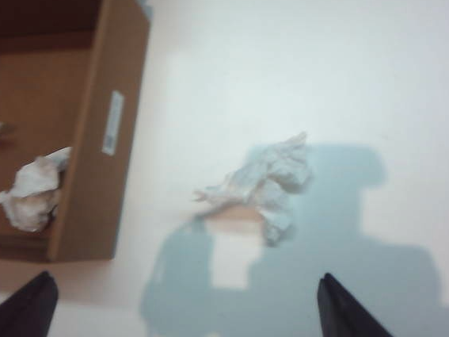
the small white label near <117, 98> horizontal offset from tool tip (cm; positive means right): -6.5
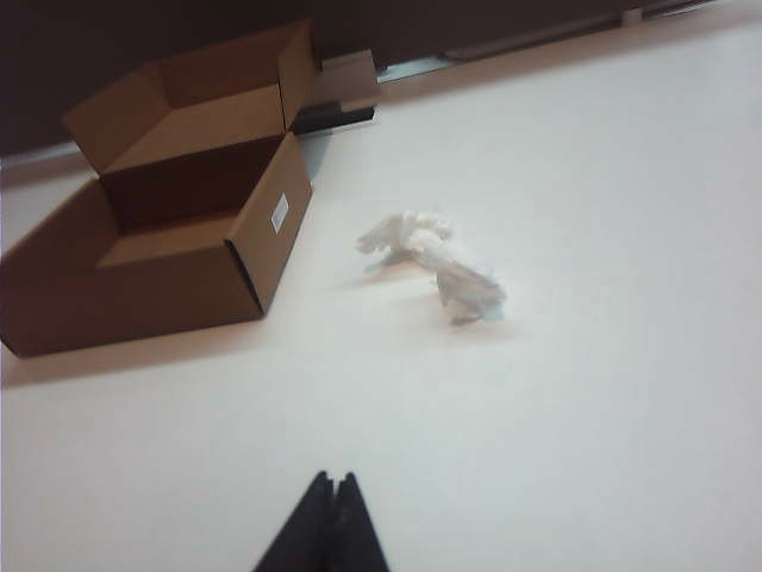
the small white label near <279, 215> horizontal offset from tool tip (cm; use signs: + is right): -8.2
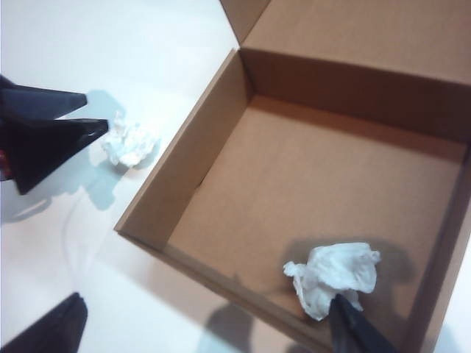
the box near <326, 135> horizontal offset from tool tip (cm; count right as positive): 8.0
